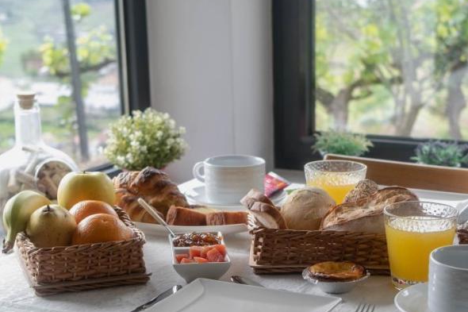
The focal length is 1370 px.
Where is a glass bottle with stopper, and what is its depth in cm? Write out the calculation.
Pixel: (24, 162)
Edge pixels: (0, 236), (35, 94)
Size in the image = √((35 - 0)² + (236 - 94)²) = 146 px
True size ≈ 20.6 cm
Depth = focal length × true size / size in the image = 1370 × 20.6 / 146 = 193.3 cm
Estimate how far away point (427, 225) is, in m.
1.615
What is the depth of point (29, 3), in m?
2.421
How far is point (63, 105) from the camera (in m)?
2.560
